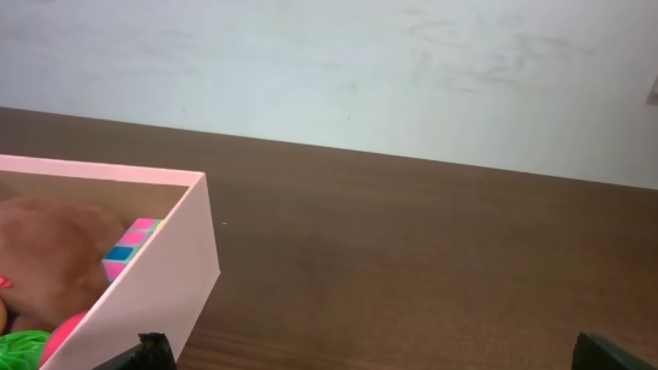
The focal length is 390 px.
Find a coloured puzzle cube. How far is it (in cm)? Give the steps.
Position in the image: (114, 258)
Endpoints: (106, 272), (150, 219)
Span in pixels = √((150 - 106)² + (272 - 219)²) = 69 px
Actual span ≈ 5.2 cm
Distance from the camera = focal length · actual span / span in pixels = 390 · 5.2 / 69 = 29.4 cm
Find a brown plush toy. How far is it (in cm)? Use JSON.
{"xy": [49, 238], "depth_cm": 27.4}
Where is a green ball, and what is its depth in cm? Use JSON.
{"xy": [12, 352], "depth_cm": 23.8}
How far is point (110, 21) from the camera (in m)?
0.556
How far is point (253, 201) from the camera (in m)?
0.463
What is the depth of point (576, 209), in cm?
52.2
